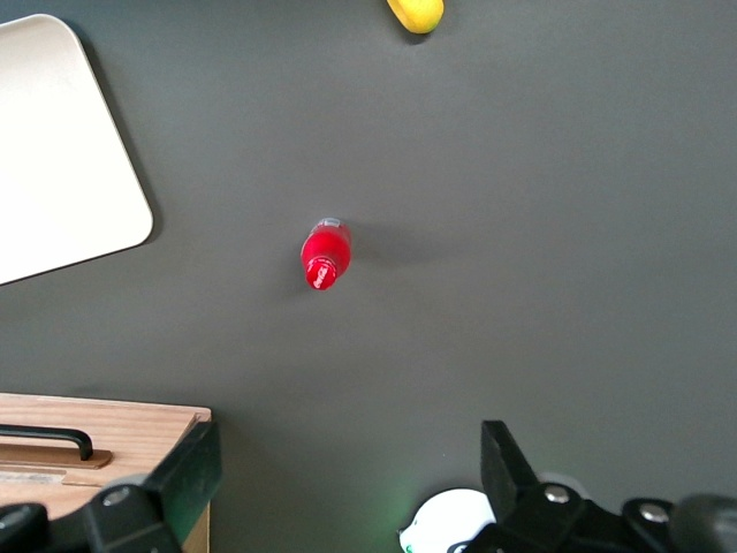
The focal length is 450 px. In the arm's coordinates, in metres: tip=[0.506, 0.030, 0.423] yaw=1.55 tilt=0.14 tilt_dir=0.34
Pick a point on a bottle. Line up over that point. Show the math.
Bottle: pixel (324, 257)
Going straight down, the gripper lands at: (349, 240)
Offset right in the image ≈ -0.024 m
Offset up in the image ≈ 0.001 m
Image right, in the arm's axes = (cos(yaw), sin(yaw)) = (cos(1.55), sin(1.55)) = (0.021, 1.000)
Image up, in the arm's axes = (-sin(yaw), cos(yaw)) = (-1.000, 0.021)
Move = offset right · image right + offset up · image up = -0.024 · (0.021, 1.000) + 0.001 · (-1.000, 0.021) = (-0.002, -0.024) m
Goal = tip + move = (0.506, 0.030) + (-0.002, -0.024) = (0.504, 0.006) m
Distance to move = √((-0.002)² + (-0.024)²) = 0.024 m
Lined up already (within 0.02 m)? 0.024 ≥ 0.02, so no
